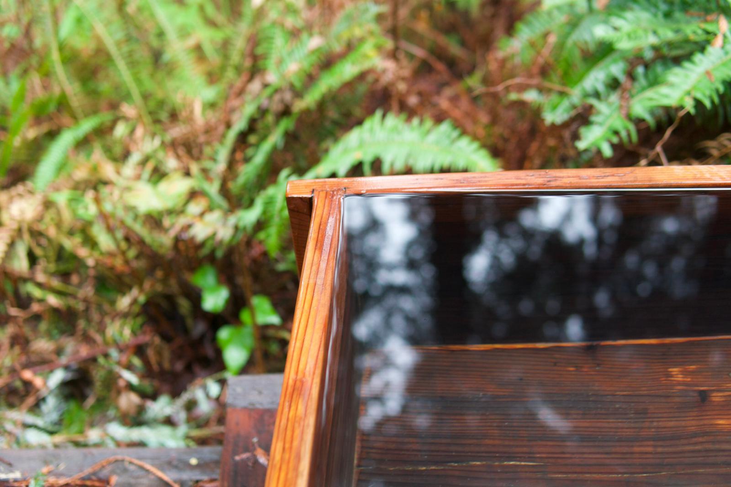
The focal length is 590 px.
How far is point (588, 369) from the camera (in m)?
0.75
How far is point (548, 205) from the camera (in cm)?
77.9
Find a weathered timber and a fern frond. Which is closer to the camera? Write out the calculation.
Weathered timber: at (249, 428), depth ≈ 91.9 cm
Fern frond: at (404, 148), depth ≈ 118.8 cm
Depths: 91.9 < 118.8
Closer to the camera: weathered timber
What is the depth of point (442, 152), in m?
1.17
